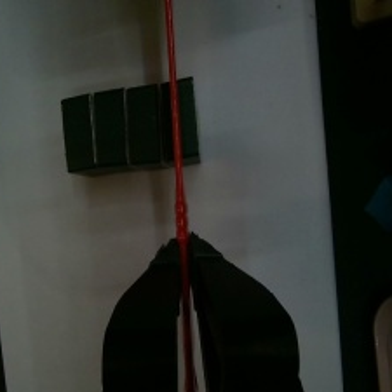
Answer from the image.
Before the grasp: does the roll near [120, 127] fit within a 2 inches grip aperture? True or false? true
